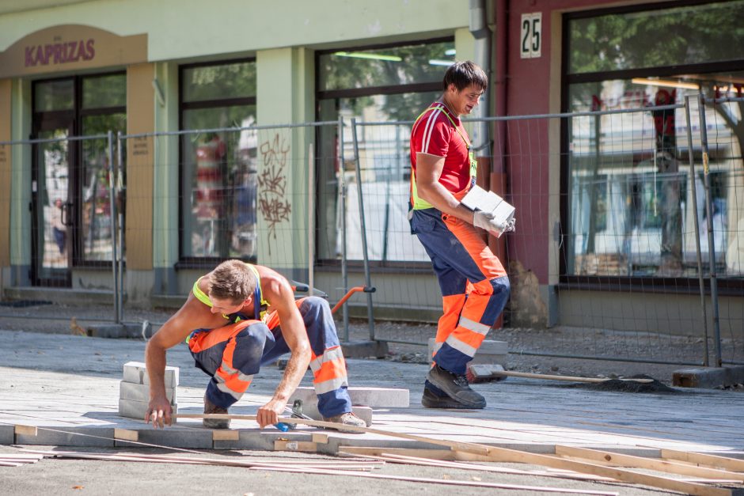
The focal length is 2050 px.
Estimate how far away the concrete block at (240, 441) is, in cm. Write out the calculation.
Opposite edges: (211, 439), (289, 439)
Actual size ≈ 38.3 cm
Apparent size = 289 - 211 = 78 px
Distance from the camera = focal length · actual size / apparent size = 2050 · 38.3 / 78 = 1006.6 cm
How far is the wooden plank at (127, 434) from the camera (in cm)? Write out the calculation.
Opposite edges: (114, 433), (138, 436)
Actual size ≈ 12.4 cm
Apparent size = √((138 - 114)² + (436 - 433)²) = 24 px
Distance from the camera = focal length · actual size / apparent size = 2050 · 12.4 / 24 = 1059.2 cm
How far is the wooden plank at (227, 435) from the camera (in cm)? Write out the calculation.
Opposite edges: (212, 435), (239, 435)
Actual size ≈ 13.3 cm
Apparent size = 239 - 212 = 27 px
Distance from the camera = focal length · actual size / apparent size = 2050 · 13.3 / 27 = 1009.8 cm
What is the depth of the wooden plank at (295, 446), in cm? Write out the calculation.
Opposite edges: (273, 444), (316, 446)
Actual size ≈ 20.8 cm
Apparent size = √((316 - 273)² + (446 - 444)²) = 43 px
Distance from the camera = focal length · actual size / apparent size = 2050 · 20.8 / 43 = 991.6 cm
